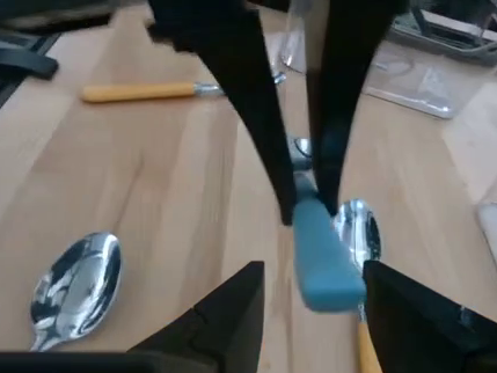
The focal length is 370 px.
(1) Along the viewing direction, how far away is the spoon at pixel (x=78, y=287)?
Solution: about 19.7 cm
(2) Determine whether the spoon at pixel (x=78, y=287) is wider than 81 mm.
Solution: no
